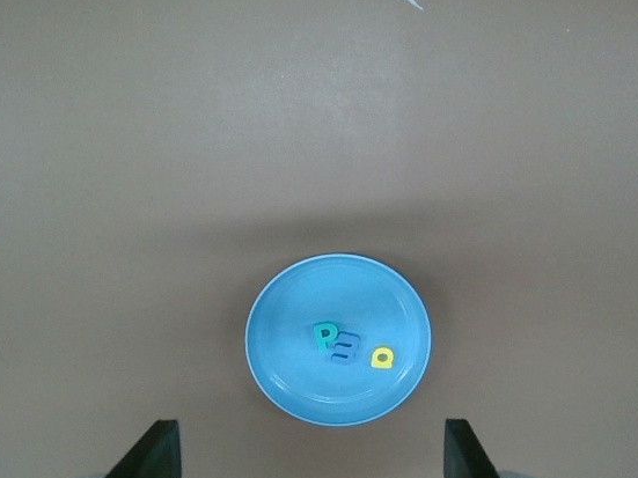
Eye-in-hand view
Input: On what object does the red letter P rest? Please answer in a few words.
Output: The letter P is green, not red; it rests on the blue plate.
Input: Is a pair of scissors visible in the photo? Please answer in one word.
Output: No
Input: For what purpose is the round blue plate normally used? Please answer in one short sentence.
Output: It is normally used for holding or serving food.
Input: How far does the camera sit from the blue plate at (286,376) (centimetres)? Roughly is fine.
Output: As far as I can tell, the blue plate at (286,376) is 50 centimetres from the camera.
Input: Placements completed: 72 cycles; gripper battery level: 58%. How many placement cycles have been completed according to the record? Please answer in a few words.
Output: 72 cycles
